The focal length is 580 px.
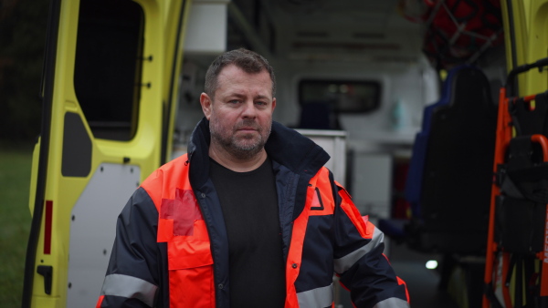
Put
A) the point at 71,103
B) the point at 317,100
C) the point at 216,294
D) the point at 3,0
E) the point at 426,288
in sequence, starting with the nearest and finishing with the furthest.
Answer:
the point at 216,294, the point at 71,103, the point at 426,288, the point at 317,100, the point at 3,0

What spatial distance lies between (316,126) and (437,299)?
7.91 feet

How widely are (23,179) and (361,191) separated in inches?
488

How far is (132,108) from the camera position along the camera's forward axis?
3193 mm

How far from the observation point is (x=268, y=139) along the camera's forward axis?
2.18 meters

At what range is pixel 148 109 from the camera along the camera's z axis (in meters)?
3.08

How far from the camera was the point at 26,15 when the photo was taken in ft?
58.9

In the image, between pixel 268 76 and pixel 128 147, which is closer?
pixel 268 76

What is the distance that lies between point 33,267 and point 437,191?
8.49 ft

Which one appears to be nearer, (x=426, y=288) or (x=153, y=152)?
(x=153, y=152)

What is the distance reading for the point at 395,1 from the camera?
566 cm

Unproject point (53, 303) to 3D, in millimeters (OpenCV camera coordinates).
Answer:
(-914, 622, 2389)

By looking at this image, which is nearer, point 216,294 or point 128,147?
point 216,294

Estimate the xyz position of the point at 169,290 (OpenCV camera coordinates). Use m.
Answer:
(-0.33, 0.43, 1.83)

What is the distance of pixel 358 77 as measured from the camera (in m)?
7.05

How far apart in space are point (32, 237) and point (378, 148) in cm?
495

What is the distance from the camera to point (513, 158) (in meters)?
2.86

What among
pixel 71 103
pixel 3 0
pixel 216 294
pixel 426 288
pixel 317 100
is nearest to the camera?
pixel 216 294

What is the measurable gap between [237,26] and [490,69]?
2.01 metres

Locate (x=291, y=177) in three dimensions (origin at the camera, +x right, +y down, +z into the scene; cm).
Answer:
(6, 8, 203)

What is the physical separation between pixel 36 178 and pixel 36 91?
56.6 feet

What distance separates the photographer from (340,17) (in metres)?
6.50

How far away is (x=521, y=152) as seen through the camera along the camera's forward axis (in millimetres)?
2783
